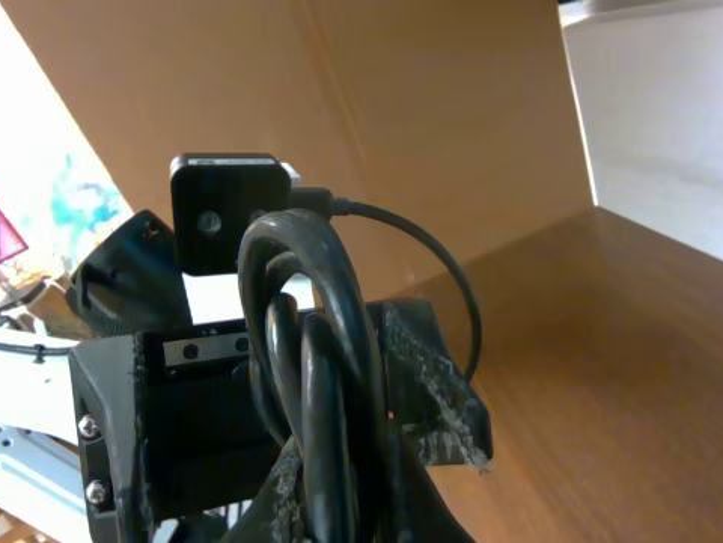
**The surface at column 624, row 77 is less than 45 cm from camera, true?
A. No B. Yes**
A.

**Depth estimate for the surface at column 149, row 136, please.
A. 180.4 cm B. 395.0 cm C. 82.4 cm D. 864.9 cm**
C.

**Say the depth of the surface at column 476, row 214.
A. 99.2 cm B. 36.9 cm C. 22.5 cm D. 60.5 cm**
A.

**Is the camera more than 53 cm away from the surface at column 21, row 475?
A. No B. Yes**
A.

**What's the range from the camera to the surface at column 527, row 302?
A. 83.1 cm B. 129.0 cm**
A.

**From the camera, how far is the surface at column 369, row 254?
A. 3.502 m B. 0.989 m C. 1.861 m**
B.

